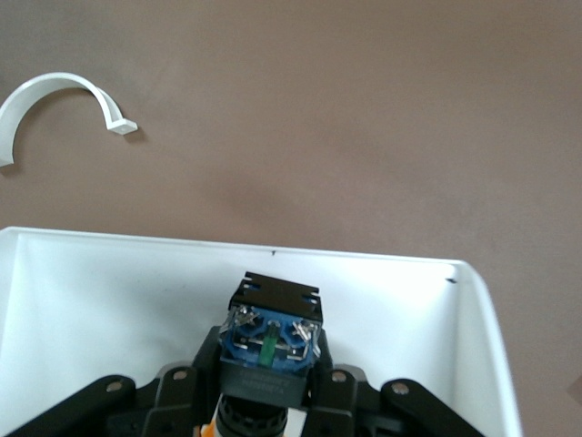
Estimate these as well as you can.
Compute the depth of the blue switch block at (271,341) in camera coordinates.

About 0.127 m.

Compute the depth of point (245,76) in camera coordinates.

About 0.425 m.

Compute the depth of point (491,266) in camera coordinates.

About 0.374 m.

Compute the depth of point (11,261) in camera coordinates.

About 0.193 m.

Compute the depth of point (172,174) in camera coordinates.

About 0.425 m.

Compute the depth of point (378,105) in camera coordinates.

About 0.403 m.

